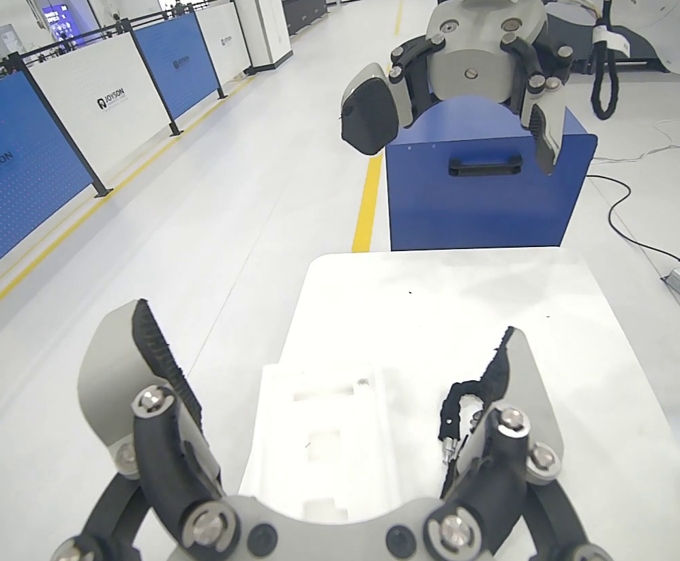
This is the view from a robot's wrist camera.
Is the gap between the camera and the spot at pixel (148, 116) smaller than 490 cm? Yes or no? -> Yes.
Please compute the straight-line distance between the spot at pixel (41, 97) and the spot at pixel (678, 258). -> Around 426.3 cm, point to point.
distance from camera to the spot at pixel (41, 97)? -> 249.8 cm.
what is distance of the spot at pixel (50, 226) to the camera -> About 269.3 cm from the camera.
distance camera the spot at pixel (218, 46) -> 486.9 cm, roughly.
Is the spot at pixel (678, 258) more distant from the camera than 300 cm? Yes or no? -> No.
